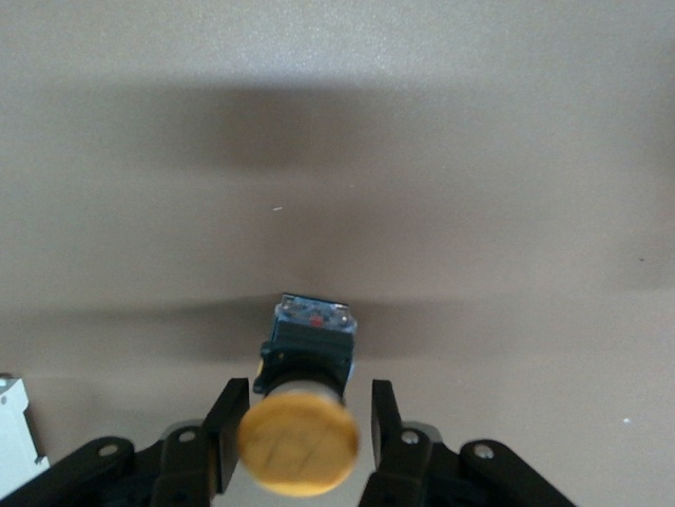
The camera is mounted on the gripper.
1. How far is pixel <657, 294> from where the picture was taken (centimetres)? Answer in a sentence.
Its depth is about 20.4 centimeters.
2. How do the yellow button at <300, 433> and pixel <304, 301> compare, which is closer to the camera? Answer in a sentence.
The yellow button at <300, 433> is nearer.
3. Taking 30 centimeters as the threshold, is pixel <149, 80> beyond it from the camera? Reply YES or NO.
NO.
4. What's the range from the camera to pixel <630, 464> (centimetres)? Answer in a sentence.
I'd say 25.0 centimeters.
